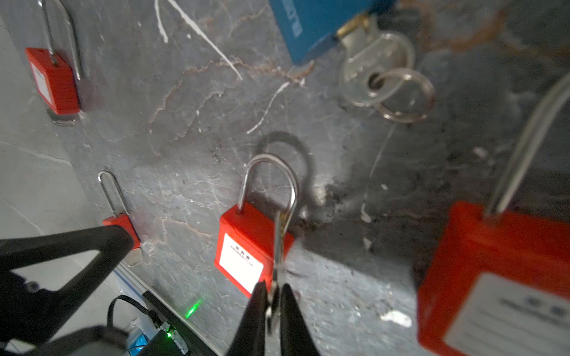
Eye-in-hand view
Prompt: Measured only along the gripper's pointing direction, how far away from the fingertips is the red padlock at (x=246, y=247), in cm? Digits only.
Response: 1.6

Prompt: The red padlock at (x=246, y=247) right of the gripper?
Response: nope

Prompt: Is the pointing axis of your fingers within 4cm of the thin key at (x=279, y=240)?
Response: yep

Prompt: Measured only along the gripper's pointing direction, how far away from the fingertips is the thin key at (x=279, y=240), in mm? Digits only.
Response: 11

